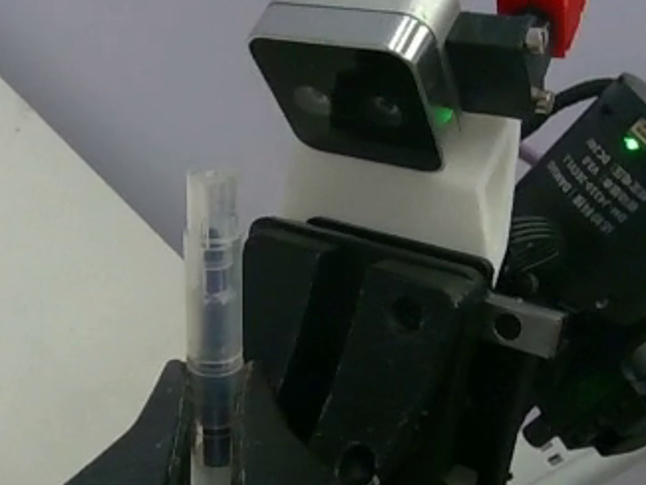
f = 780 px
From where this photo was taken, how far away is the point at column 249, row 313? ~183 mm.
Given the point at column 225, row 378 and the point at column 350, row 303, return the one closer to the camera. The point at column 225, row 378.
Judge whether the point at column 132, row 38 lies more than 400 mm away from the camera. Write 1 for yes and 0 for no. 1
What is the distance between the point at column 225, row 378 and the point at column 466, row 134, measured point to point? ~83 mm.
